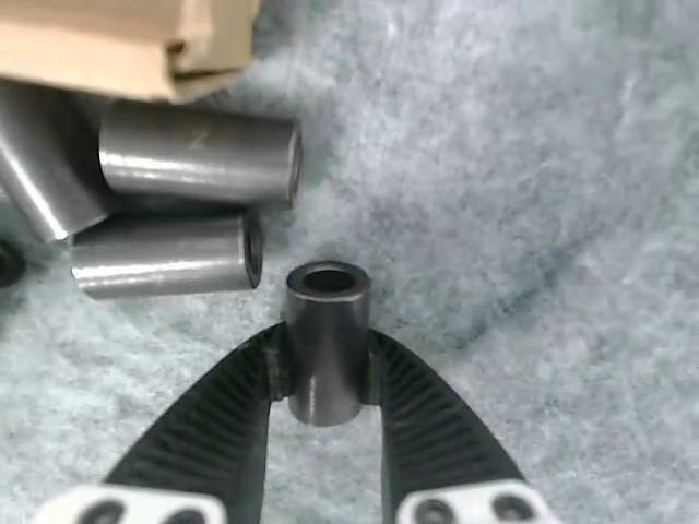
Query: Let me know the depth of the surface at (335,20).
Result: Roughly 95 mm
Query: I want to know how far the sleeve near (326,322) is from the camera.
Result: Roughly 100 mm
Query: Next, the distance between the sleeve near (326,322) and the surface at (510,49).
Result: Roughly 65 mm
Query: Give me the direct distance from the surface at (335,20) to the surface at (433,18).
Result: Roughly 19 mm
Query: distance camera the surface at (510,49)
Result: Roughly 97 mm
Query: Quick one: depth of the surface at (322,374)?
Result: Roughly 106 mm
